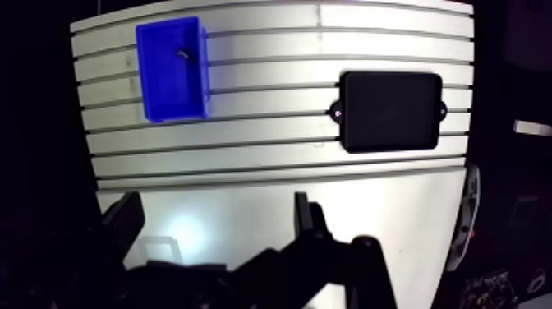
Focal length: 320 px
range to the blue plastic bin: 0.509 meters
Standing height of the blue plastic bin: 0.076 meters
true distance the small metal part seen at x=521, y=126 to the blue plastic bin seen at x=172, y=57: 2.088 meters
